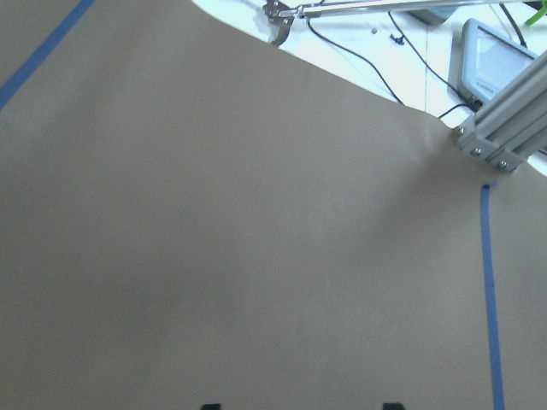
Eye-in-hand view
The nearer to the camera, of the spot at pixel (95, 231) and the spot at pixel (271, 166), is the spot at pixel (95, 231).
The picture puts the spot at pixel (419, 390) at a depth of 11.2 inches.
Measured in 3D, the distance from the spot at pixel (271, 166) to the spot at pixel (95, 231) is 5.8 inches.
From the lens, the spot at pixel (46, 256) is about 9.6 inches away.
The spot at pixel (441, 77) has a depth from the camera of 26.6 inches.
